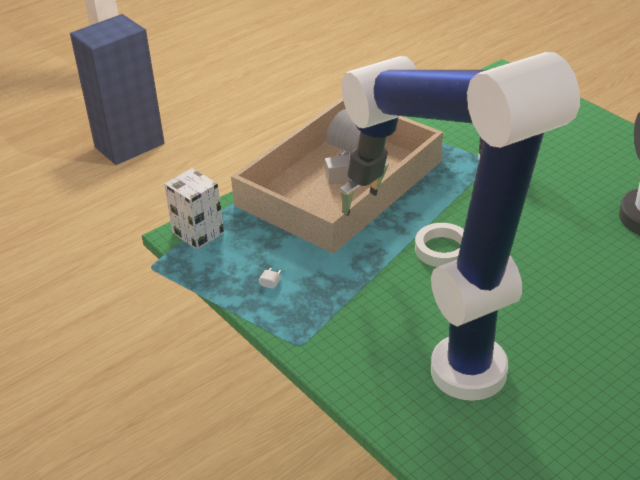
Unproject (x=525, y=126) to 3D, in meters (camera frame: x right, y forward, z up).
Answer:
(0.253, 1.227, 0.140)

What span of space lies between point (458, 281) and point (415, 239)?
0.427m

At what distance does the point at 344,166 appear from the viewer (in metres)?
2.072

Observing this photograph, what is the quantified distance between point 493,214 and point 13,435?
1490 mm

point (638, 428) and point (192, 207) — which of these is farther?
point (192, 207)

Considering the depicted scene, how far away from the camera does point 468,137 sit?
7.273 ft

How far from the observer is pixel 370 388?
1657 millimetres

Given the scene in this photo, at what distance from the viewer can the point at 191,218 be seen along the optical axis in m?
1.901

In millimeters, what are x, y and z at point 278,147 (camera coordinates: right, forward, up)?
(-87, 2083, 193)

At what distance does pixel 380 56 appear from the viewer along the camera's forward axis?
3724mm

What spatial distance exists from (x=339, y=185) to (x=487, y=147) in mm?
797

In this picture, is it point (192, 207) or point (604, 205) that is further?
point (604, 205)

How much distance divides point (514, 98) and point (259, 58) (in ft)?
8.625

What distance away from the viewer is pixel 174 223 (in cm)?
196.4

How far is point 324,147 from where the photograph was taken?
2200mm

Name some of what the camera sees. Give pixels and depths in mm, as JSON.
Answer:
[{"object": "charger", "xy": [269, 278], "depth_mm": 1844}, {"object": "box", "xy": [194, 208], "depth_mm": 1891}]

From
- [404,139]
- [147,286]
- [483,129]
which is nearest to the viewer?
[483,129]

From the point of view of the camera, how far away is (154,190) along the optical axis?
3.127m
